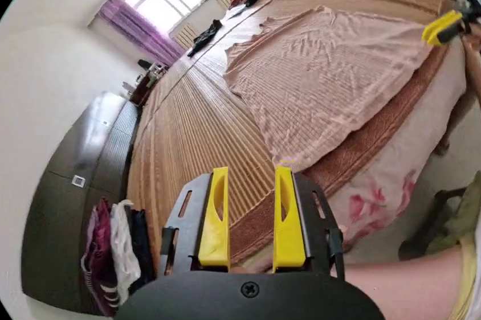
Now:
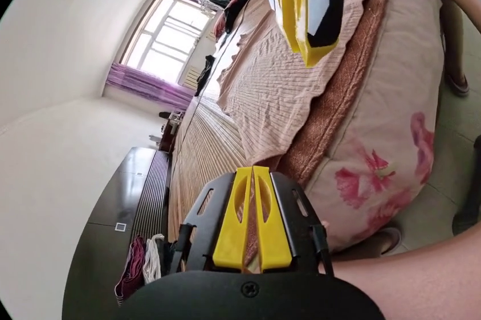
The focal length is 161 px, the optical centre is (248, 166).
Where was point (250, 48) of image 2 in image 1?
[278, 36]
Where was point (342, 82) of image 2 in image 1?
[377, 128]
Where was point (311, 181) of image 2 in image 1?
[333, 196]
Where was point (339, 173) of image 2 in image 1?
[353, 197]
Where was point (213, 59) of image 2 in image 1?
[220, 25]
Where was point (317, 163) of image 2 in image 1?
[341, 185]
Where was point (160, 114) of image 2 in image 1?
[139, 62]
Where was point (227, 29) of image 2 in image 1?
[247, 2]
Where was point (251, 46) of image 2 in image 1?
[279, 36]
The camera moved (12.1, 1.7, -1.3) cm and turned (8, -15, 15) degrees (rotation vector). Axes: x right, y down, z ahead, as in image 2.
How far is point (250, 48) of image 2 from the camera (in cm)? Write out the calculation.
Match in image 1: (278, 36)
Lens distortion: too large to triangulate
Depth: about 56.6 cm
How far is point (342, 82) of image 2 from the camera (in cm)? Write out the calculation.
Match in image 1: (377, 128)
Lens distortion: too large to triangulate
Depth: about 18.2 cm
